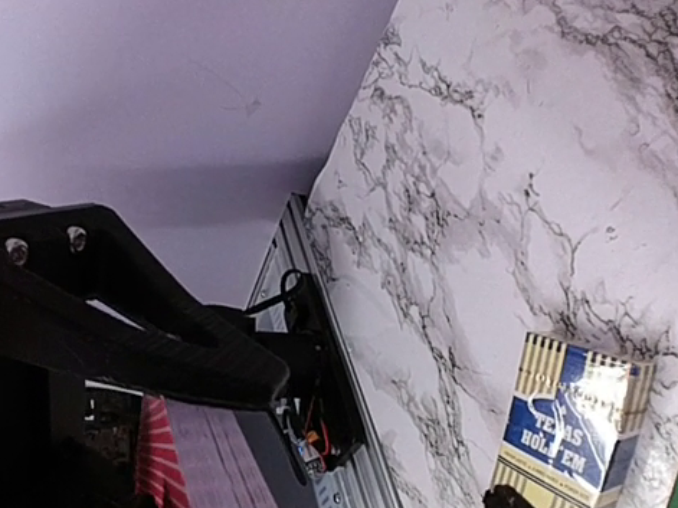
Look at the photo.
Question: ok so the surface at [294, 268] and the surface at [26, 112], which one is further away from the camera in this shot
Answer: The surface at [294, 268], I'd say.

Question: ok so the surface at [570, 438] and the surface at [337, 216], which one is further away from the camera in this shot
Answer: The surface at [337, 216], I'd say.

Question: ok so the surface at [196, 500] and the surface at [658, 271], which one is further away from the camera in this shot
Answer: The surface at [658, 271], I'd say.

Question: Between the surface at [658, 271] and the surface at [196, 500], how far is it?
Answer: ~204 millimeters

